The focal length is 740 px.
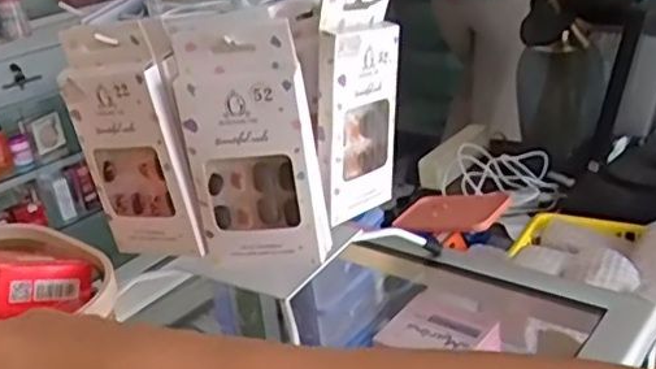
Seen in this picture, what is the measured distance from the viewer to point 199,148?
0.42 meters

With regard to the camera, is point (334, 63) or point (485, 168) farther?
point (485, 168)

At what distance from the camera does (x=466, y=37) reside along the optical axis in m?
2.65

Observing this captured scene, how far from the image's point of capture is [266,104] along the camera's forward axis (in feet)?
1.31

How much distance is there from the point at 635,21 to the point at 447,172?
0.41 metres

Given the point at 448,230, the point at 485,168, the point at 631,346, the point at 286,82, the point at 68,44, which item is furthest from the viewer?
the point at 485,168

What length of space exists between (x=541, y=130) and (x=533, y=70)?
10.9cm

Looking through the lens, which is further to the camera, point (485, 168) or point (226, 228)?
point (485, 168)

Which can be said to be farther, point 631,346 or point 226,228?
point 631,346

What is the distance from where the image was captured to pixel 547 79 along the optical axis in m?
1.25

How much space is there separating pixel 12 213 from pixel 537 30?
4.477 ft

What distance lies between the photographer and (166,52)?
0.41 metres

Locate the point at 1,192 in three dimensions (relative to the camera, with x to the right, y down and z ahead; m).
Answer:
(-0.820, 0.021, 1.843)

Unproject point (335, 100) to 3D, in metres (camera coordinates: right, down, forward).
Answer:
(0.005, -0.049, 0.435)

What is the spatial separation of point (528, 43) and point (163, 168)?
0.92 meters

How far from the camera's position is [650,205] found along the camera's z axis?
3.566 ft

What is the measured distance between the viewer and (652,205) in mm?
1082

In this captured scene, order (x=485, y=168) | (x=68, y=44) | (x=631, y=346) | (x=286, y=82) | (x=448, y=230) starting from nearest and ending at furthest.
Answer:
(x=286, y=82), (x=68, y=44), (x=631, y=346), (x=448, y=230), (x=485, y=168)

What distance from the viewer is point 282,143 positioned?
0.41 m

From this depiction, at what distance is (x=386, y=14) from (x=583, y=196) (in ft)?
2.49

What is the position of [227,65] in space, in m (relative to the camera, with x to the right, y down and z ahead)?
(-0.055, -0.065, 0.404)

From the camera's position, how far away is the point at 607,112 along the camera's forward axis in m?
0.99

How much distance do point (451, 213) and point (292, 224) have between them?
655mm
